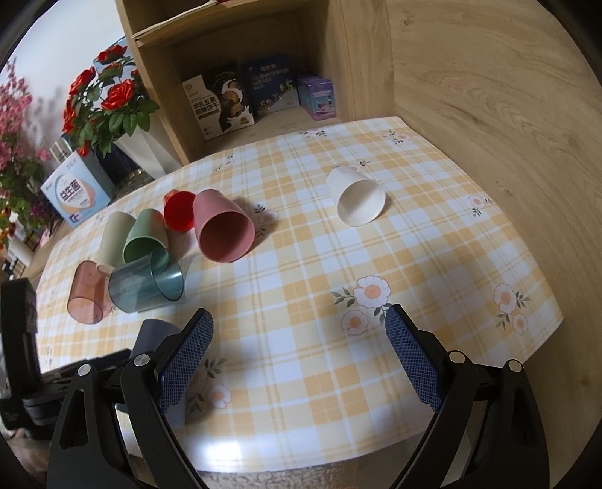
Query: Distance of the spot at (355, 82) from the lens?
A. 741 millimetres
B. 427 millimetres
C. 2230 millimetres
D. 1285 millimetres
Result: B.
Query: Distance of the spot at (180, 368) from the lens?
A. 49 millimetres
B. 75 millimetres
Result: B.
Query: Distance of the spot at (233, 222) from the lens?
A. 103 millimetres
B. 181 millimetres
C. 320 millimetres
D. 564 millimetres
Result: C.
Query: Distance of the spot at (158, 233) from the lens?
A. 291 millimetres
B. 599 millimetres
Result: A.
